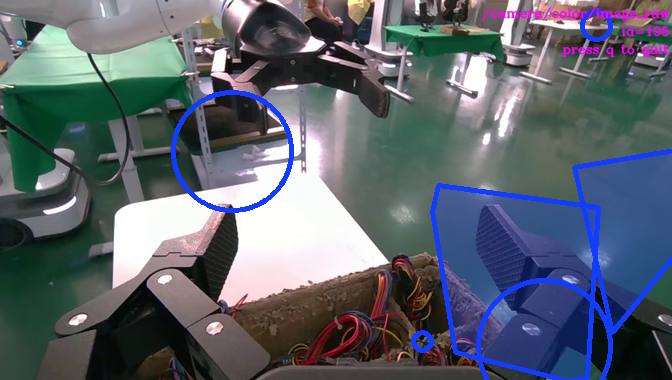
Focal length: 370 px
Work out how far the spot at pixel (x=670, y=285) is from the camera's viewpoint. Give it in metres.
Roughly 1.62 m.
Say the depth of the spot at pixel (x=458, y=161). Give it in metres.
That's 2.45 m.
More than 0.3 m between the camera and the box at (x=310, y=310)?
Yes
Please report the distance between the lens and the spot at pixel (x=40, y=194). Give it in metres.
Around 1.67 m.
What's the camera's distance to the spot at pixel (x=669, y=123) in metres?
Close to 3.03 m.
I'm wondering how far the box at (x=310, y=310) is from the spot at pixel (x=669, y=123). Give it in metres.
Looks like 3.86 m.
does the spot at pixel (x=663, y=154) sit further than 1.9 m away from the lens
Yes
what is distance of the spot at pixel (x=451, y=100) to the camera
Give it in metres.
Somewhere near 3.34 m.
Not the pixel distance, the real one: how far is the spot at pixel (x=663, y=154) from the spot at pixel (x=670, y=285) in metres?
Looks like 1.46 m.
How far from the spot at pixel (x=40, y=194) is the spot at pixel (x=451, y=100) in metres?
approx 3.04 m
